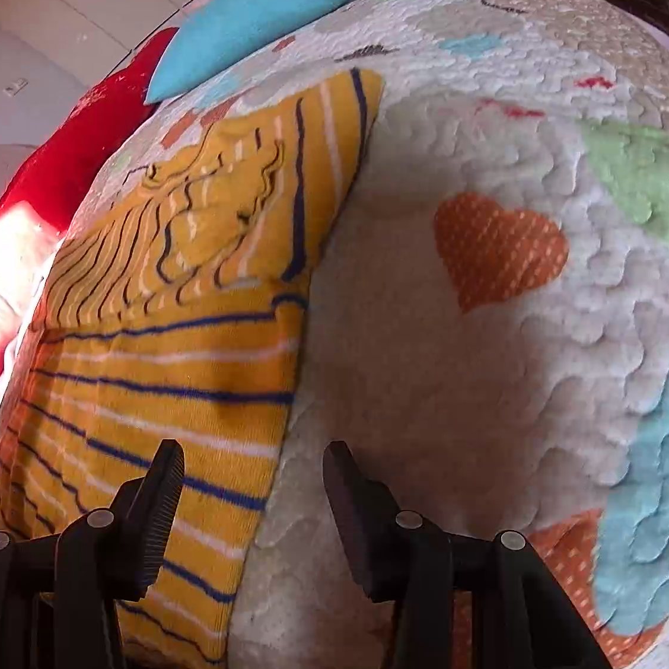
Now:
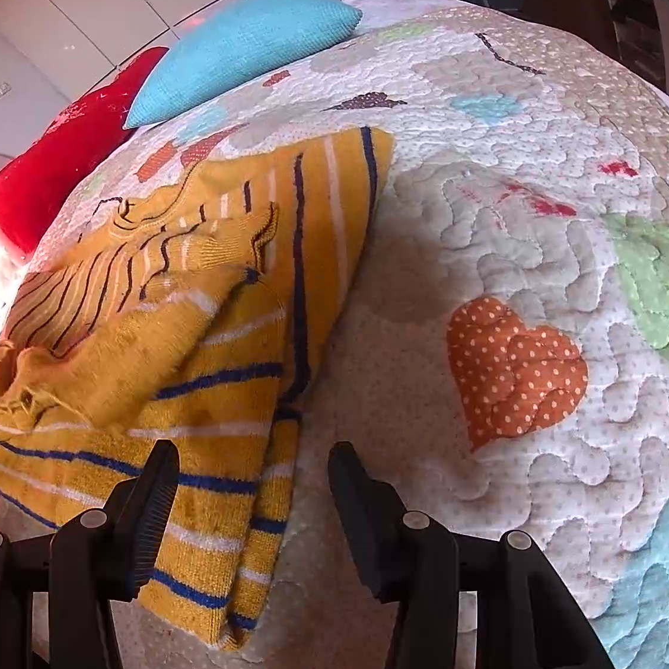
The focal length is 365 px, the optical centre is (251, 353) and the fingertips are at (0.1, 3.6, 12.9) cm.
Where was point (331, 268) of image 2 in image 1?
[328, 182]
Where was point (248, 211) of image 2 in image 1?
[259, 151]
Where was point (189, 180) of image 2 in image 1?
[208, 138]
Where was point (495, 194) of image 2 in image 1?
[471, 108]
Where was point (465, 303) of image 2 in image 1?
[449, 197]
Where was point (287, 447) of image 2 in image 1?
[292, 327]
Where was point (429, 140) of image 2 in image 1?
[416, 76]
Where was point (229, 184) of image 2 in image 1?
[242, 133]
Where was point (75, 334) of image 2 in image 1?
[108, 280]
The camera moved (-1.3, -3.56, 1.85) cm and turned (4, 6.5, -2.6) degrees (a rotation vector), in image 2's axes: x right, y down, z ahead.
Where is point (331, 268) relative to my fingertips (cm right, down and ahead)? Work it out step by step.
In image 1: (328, 182)
Lens distortion: too large to triangulate
Estimated depth ≈ 15.6 cm
Right of the camera = (x − centre x) × depth ÷ focal length = (331 − 251) × 15.6 ÷ 365 = 3.4 cm
Down from the camera = (y − centre y) × depth ÷ focal length = (268 − 353) × 15.6 ÷ 365 = -3.6 cm
From the fingertips = (right, down, depth) − fingertips = (3.4, -3.6, 15.6) − (0.1, 3.6, 12.9) = (3.3, -7.2, 2.7) cm
Would closing now pinch that exact spot? no
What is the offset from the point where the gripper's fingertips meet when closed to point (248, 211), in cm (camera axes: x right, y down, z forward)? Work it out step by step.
In image 1: (259, 151)
Lens distortion: too large to triangulate
Estimated depth ≈ 20.6 cm
Right of the camera ≈ -0.2 cm
Down from the camera ≈ -8.4 cm
From the fingertips = (right, down, depth) − fingertips = (-0.2, -8.4, 20.6) − (0.1, 3.6, 12.9) = (-0.3, -12.0, 7.7) cm
Would closing now pinch that exact spot? no
